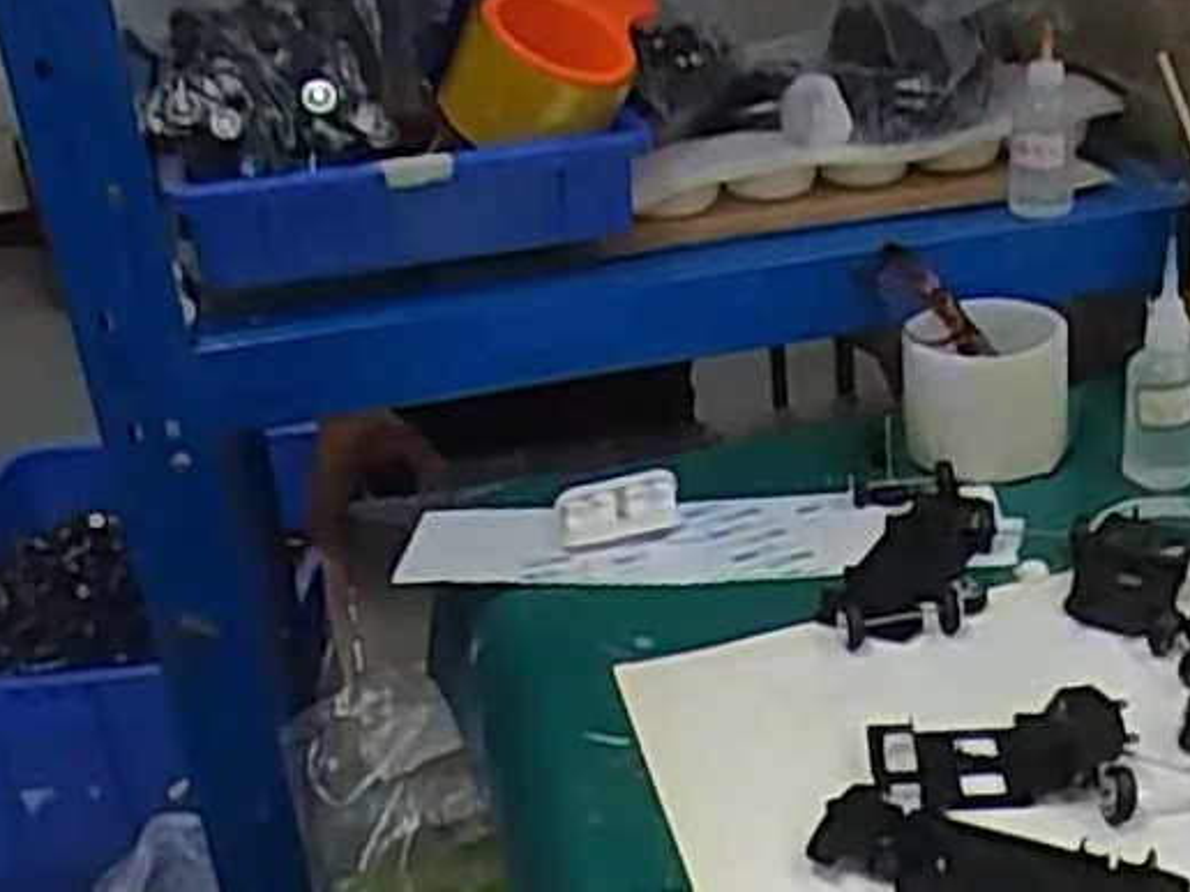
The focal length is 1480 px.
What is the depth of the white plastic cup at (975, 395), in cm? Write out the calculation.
Edges: (984, 296), (984, 482)
Actual size ≈ 10.0 cm
Size in pixels = 482 − 296 = 186 px
Distance from the camera = focal length × actual size ÷ size in pixels = 1480 × 10.0 ÷ 186 = 79.6 cm
